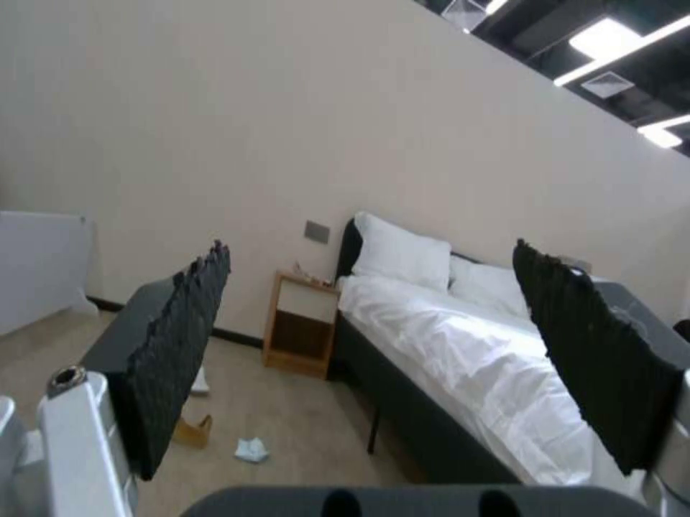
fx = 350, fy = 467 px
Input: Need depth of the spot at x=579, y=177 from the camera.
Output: Somewhere near 3.03 m.
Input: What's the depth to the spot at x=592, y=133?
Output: Close to 3.01 m.
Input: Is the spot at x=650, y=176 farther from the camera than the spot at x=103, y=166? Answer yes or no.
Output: yes
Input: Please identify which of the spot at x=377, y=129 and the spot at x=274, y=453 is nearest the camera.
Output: The spot at x=274, y=453 is nearer the lens.
